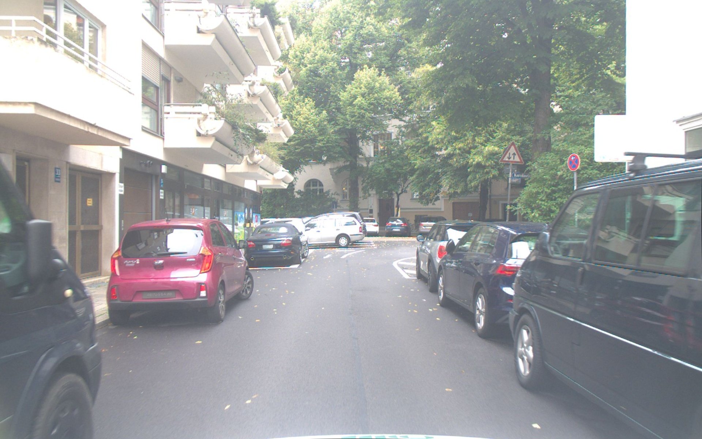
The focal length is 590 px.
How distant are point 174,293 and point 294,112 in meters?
35.9

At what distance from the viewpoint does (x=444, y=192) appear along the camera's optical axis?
42.7m

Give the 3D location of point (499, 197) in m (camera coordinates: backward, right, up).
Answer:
(-50.56, 12.21, 1.55)

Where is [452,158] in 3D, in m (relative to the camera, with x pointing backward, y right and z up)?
(-43.39, 7.00, 4.00)

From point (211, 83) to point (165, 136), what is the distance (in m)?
5.11

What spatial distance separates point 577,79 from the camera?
2074cm

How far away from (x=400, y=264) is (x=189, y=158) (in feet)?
25.1

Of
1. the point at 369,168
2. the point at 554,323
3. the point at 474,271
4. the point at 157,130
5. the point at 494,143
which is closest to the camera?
the point at 554,323

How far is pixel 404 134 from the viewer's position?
47.3m

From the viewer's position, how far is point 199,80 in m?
20.6

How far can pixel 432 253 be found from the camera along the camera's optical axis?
12.2 metres

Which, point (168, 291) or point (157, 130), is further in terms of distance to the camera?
point (157, 130)

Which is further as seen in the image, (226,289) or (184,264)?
(226,289)

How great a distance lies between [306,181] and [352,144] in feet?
38.1

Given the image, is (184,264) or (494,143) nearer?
(184,264)

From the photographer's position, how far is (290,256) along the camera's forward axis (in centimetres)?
1835

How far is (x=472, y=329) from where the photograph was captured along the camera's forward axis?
8016mm

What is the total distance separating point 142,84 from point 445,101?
903 centimetres

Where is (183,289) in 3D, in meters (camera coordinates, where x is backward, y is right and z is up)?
(-8.20, -2.41, -0.97)

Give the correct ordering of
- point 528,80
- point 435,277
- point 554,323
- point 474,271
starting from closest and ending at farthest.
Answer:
point 554,323, point 474,271, point 435,277, point 528,80

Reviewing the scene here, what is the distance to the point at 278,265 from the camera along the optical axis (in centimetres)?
1876

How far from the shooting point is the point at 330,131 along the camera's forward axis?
43.1 meters

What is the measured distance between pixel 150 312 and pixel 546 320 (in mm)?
5472
